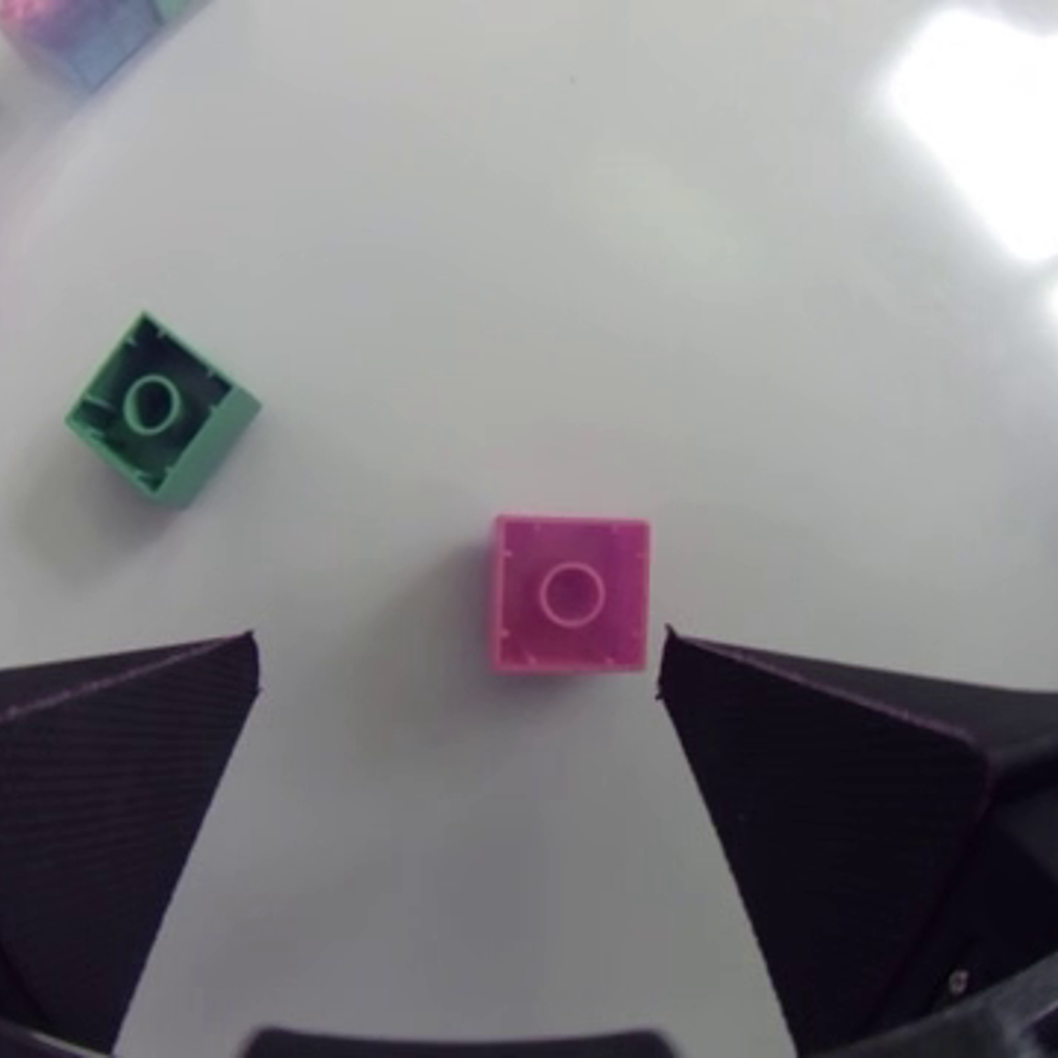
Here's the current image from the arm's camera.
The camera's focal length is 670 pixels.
To touch the pink duplo brick at column 565, row 559 and then the green brick at column 163, row 415, should the gripper travel to the right or left?
Left
Suppose the green brick at column 163, row 415 gets towed away from the pink duplo brick at column 565, row 559. Which side of the green brick at column 163, row 415 is at the front, left or right?
Left
